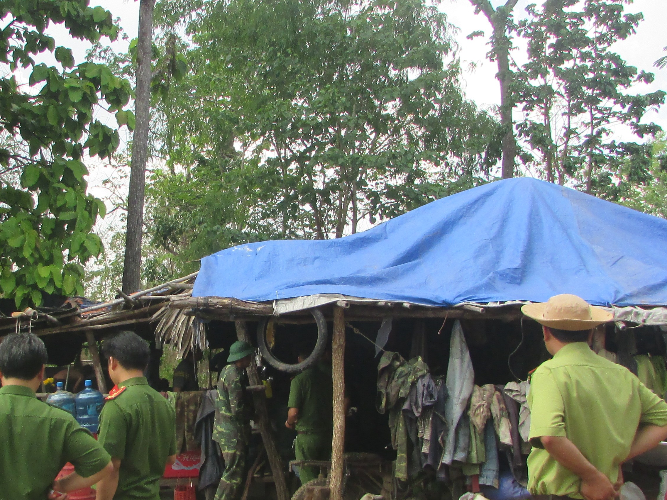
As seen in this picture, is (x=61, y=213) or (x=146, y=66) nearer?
(x=61, y=213)

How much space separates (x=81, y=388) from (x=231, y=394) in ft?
11.0

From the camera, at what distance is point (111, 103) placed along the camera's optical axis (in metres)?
12.0

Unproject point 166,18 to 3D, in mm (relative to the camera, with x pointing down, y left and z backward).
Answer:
(-5264, 3811, -19988)

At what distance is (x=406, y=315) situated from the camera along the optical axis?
304 inches

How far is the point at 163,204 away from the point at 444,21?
934 centimetres

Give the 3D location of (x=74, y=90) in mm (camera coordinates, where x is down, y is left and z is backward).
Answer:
(-2110, 3439, -11483)

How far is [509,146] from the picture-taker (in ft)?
66.4

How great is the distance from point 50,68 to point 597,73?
1354 cm

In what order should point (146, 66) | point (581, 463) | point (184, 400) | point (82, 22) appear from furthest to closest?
1. point (146, 66)
2. point (82, 22)
3. point (184, 400)
4. point (581, 463)

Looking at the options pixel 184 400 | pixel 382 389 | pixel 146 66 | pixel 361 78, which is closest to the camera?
pixel 382 389

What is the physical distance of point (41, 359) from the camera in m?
3.80

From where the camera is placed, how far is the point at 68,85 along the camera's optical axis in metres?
11.5

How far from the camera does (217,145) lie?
2100cm

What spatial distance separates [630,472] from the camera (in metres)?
8.52

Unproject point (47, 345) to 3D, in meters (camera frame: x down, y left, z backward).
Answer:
(1.35, 4.04, -12.07)

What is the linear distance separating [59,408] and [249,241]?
47.3 ft

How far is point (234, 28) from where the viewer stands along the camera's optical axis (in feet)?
62.8

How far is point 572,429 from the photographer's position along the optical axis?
11.7 ft

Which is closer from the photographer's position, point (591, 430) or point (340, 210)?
point (591, 430)

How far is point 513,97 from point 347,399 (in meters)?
12.2

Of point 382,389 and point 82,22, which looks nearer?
point 382,389

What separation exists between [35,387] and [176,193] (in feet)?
63.7
